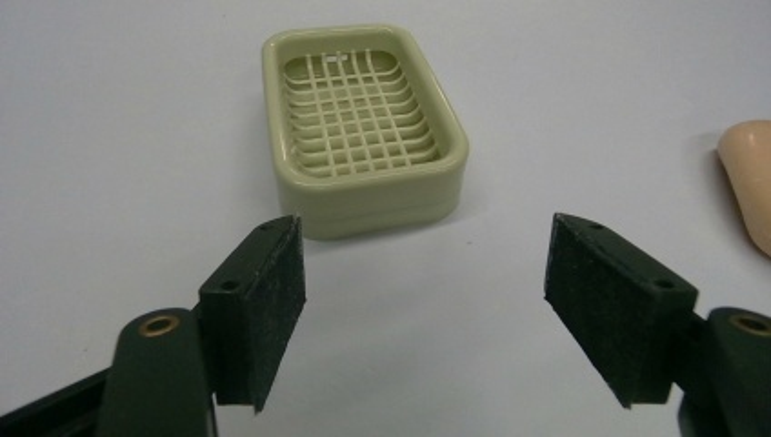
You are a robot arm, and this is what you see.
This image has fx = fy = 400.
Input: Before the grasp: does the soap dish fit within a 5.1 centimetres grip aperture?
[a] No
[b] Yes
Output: a
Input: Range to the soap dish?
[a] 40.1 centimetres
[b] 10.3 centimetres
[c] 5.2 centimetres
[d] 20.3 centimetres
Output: d
